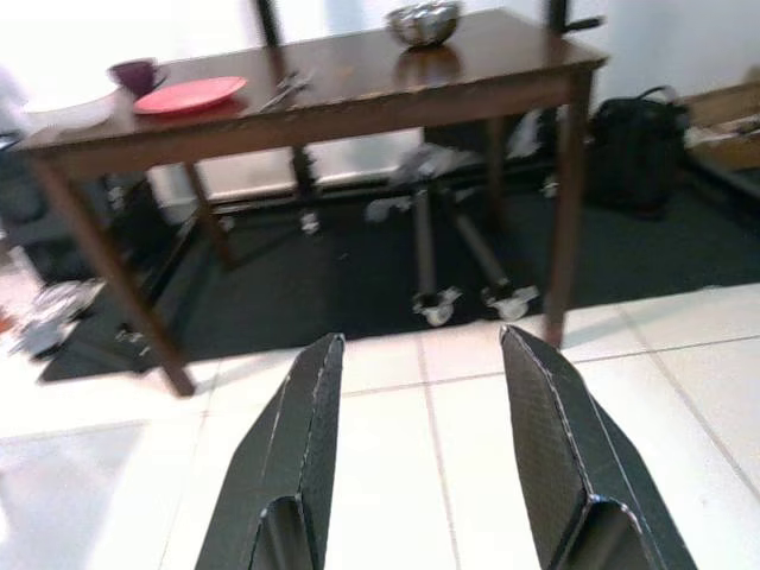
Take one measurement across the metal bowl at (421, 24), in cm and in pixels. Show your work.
True size ≈ 14.2 cm
Opposite edges: (389, 30), (460, 18)
Size in pixels = √((460 - 389)² + (30 - 18)²) = 72 px
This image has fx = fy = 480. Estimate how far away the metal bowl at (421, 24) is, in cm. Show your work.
Distance = focal length · true size / size in pixels = 480 · 14.2 / 72 = 94.7 cm
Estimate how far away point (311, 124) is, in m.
0.761
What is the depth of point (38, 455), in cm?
104.0
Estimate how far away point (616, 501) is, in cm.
6.4
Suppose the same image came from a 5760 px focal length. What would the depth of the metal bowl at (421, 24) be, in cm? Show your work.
Distance = focal length · true size / size in pixels = 5760 · 14.2 / 72 = 1136.0 cm
